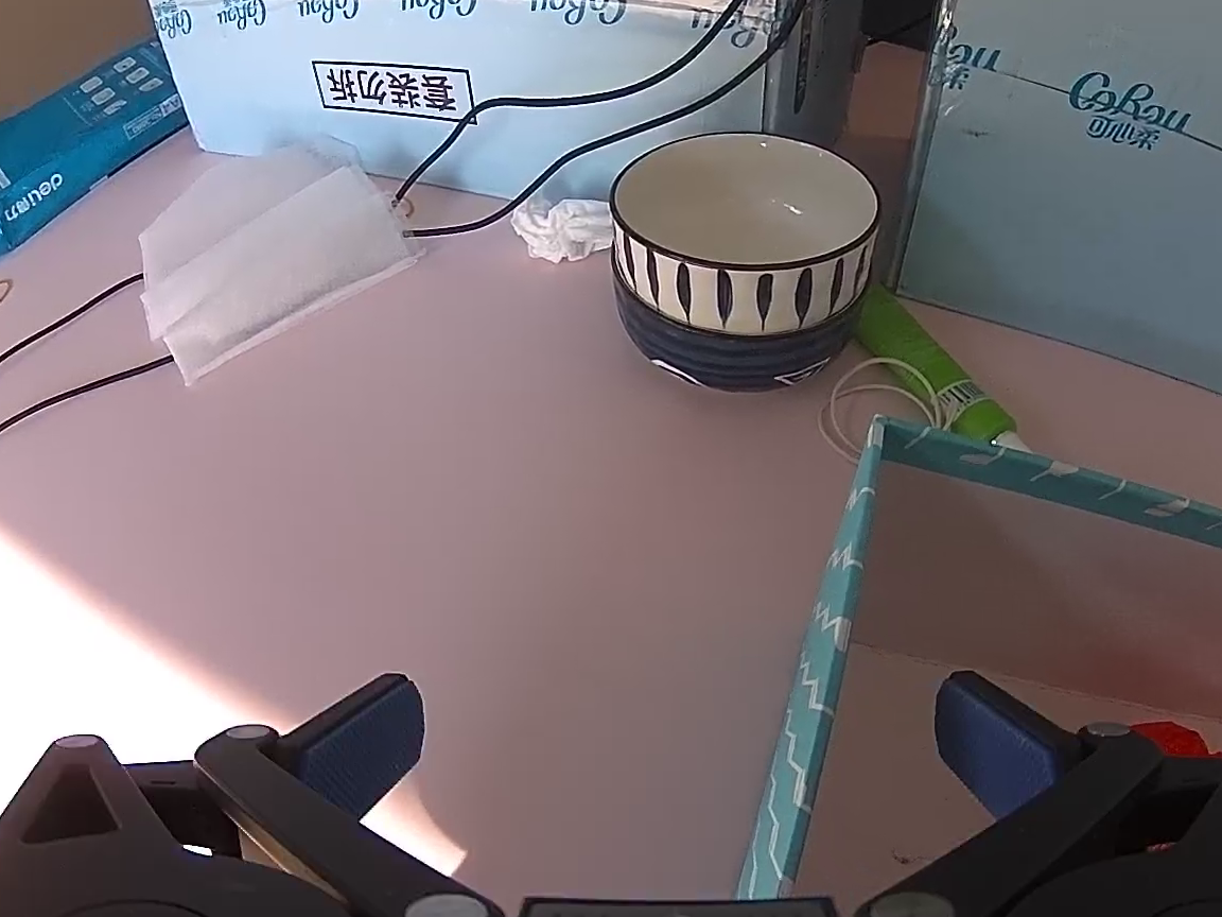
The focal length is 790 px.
If a hook dragged the green tube horizontally until it reached the nearer side edge of the picture, would it move left or right? Answer in JSON.

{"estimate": "right"}

If this photo were cut into a left photo and a right photo, which one, left or right, would the green tube mostly fit into? Answer in JSON.

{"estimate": "right"}

